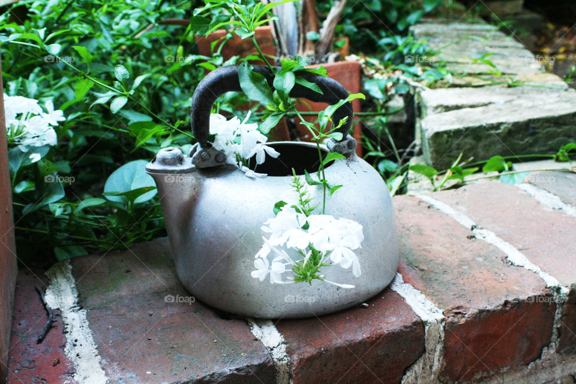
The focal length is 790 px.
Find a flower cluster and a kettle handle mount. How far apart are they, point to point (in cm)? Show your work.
Flower cluster: at (308, 245), depth ≈ 71.8 cm
Kettle handle mount: at (232, 84), depth ≈ 76.6 cm
Gap across the image ≈ 16.8 cm
Depth gap = 76.6 - 71.8 = 4.8 cm
Distance = sqrt(gap across the image^2 + depth gap^2) = sqrt(16.8^2 + 4.8^2) = 17.5 cm
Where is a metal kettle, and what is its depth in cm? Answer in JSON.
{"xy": [246, 204], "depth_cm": 76.2}
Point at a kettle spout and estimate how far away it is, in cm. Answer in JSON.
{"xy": [176, 189], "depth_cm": 78.9}
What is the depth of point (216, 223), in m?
0.767
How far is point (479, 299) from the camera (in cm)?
81.5
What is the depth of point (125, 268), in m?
0.906
